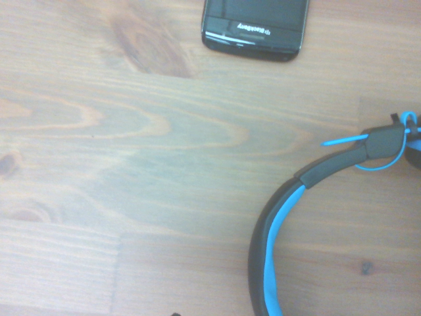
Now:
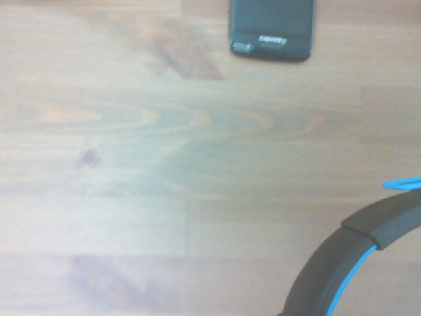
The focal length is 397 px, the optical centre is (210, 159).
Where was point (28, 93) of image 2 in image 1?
out of view
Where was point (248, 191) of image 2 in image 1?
[207, 222]
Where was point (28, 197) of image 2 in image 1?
out of view
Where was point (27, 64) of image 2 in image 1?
out of view
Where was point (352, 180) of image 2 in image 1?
[341, 219]
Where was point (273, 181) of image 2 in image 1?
[239, 212]
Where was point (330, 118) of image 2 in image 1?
[316, 138]
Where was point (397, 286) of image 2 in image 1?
out of view
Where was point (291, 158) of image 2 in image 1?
[264, 185]
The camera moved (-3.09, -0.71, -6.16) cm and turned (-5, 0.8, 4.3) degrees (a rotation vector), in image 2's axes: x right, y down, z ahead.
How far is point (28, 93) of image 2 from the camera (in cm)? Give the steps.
In image 1: out of view, so can't triangulate
Depth ≈ 28.0 cm
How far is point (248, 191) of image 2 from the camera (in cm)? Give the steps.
In image 1: (207, 222)
Lens distortion: small
With the camera's turn undone = (207, 222) rotated by (5, -0.8, -4.3) degrees = (205, 187)
Parallax in x = 205 - 248 = -43 px
Pixels from centre = 205 - 210 = -5 px
Depth = (focal length × move right - pixels from centre × move ahead) / parallax = (397 × (-3.09) - (-5) × (-6.16)) / (-43) = (-1226.73 - 30.8) / (-43) = -1257.53 / (-43) = 29.2 cm
